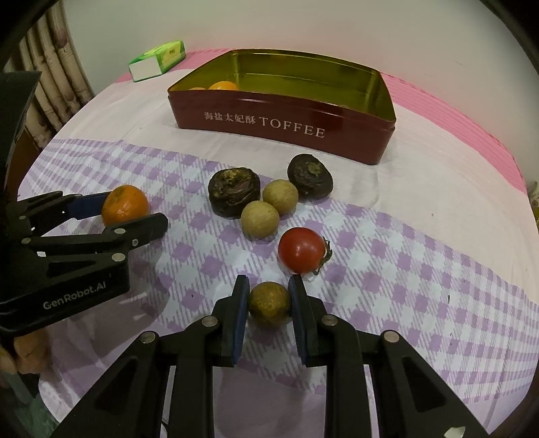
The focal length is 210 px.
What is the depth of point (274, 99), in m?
0.151
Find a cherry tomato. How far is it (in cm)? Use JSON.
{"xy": [304, 251], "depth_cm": 11.3}
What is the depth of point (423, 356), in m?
0.096
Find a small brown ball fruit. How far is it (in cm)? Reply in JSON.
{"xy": [279, 193], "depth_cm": 13.6}
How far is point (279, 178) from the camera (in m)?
0.168
